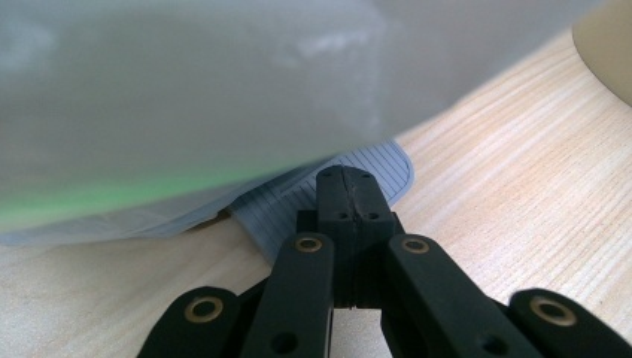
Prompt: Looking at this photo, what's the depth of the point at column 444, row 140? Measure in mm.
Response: roughly 162 millimeters

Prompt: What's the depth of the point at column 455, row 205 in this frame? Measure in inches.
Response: roughly 5.6 inches

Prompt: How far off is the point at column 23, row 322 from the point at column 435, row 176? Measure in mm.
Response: roughly 161 millimeters

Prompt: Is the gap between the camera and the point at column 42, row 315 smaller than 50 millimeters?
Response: no

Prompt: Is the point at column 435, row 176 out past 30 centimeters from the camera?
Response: no

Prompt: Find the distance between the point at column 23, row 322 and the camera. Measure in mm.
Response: roughly 99 millimeters

